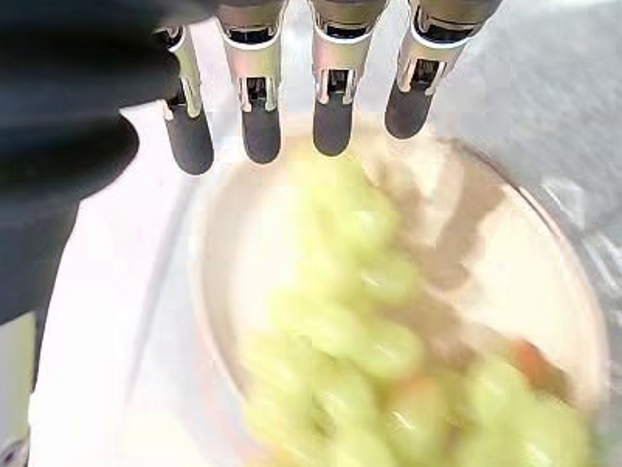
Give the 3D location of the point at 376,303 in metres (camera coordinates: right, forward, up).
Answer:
(0.028, 0.213, -0.031)

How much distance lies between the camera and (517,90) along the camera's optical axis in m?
0.580

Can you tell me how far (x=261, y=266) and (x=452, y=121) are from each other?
43.7 cm

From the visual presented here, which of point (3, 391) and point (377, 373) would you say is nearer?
point (3, 391)

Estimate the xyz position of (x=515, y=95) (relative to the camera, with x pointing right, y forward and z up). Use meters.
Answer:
(0.232, 0.582, 0.155)

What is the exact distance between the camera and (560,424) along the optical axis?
16.3 cm

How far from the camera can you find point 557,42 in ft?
1.796

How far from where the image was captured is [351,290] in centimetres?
21.1

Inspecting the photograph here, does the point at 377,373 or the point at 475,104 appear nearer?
the point at 377,373

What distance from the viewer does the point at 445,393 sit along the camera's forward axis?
192mm

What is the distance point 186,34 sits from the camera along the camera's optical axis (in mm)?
117

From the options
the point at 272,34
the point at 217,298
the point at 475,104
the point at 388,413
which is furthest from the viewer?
the point at 475,104

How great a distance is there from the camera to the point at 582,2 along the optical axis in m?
0.528

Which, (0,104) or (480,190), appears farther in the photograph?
(480,190)

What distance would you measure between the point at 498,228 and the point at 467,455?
8.7 cm

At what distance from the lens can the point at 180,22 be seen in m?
0.064

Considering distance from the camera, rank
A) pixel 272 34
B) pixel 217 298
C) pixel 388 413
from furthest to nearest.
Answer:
1. pixel 217 298
2. pixel 388 413
3. pixel 272 34

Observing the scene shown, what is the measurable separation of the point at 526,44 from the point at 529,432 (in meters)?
0.509

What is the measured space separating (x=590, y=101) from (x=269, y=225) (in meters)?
0.439

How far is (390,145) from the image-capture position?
213 millimetres

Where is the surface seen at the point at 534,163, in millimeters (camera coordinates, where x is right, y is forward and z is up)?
(257, 588, 79)

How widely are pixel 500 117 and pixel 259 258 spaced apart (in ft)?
1.418

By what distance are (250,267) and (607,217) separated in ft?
1.503
